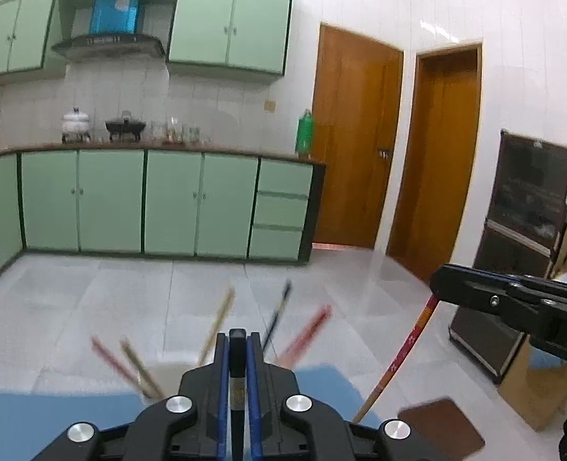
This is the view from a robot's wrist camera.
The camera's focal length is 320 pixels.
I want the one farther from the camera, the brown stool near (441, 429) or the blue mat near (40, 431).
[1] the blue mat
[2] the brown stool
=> [2] the brown stool
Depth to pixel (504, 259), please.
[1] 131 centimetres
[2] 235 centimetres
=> [1] 131 centimetres
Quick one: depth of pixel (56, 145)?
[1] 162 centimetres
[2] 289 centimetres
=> [1] 162 centimetres
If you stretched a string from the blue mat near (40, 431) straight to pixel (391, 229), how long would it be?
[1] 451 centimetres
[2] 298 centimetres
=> [2] 298 centimetres
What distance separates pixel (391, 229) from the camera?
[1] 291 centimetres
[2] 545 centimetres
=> [1] 291 centimetres
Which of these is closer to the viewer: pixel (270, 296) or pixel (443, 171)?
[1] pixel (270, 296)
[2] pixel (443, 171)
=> [1] pixel (270, 296)
